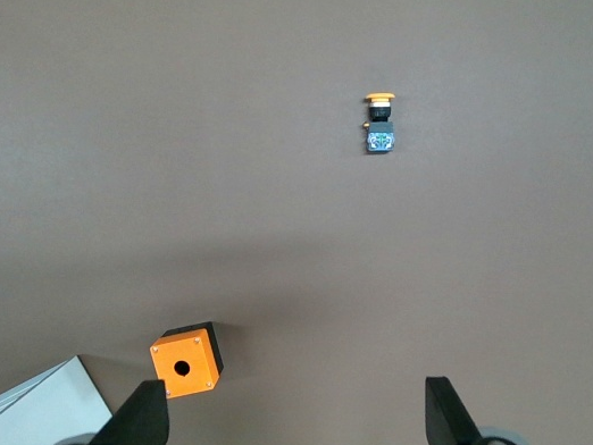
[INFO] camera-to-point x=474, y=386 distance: 64.7 centimetres.
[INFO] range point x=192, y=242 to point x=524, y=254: 48.3 centimetres.
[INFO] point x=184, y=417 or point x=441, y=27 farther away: Point x=184, y=417.
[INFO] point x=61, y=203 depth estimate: 65.6 centimetres.
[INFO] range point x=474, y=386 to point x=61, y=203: 66.9 centimetres.
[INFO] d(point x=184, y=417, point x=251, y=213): 33.5 centimetres.
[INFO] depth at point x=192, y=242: 65.0 centimetres.
